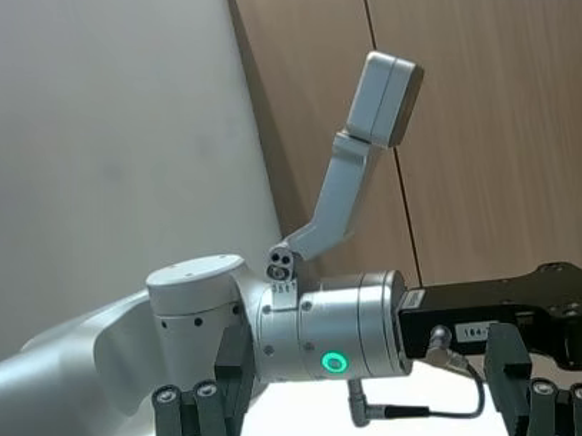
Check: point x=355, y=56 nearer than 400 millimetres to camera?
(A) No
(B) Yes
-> (A)
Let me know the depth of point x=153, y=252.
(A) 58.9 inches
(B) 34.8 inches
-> (B)
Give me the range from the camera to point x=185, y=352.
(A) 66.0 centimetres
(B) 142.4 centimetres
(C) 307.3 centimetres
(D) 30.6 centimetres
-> (D)
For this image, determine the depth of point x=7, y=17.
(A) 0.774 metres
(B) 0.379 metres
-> (A)
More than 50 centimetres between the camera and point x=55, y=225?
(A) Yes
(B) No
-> (A)
